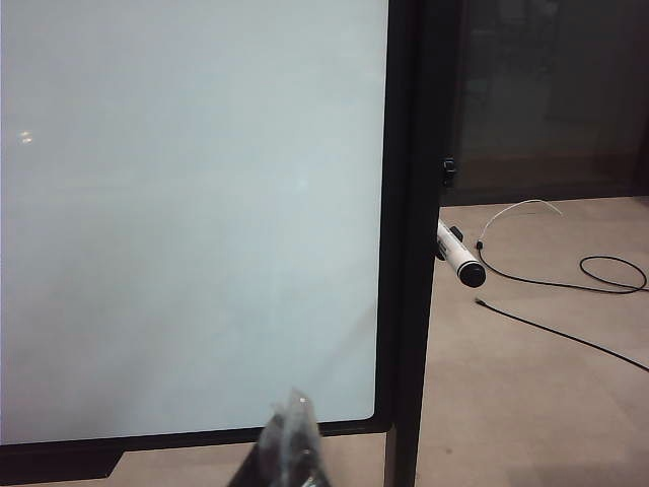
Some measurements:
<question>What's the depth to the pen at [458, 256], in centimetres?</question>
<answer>The pen at [458, 256] lies at roughly 28.5 centimetres from the camera.</answer>
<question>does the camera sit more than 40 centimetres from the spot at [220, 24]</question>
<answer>no</answer>
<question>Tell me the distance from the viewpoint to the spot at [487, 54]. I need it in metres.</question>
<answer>In this image, the depth of the spot at [487, 54] is roughly 2.177 metres.</answer>
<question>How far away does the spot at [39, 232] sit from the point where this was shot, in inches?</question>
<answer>Relative to the camera, the spot at [39, 232] sits at a depth of 11.9 inches.</answer>
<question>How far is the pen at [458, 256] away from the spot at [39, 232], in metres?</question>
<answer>Between the pen at [458, 256] and the spot at [39, 232], the distance is 0.270 metres.</answer>
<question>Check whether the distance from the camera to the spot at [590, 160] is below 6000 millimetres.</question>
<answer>yes</answer>
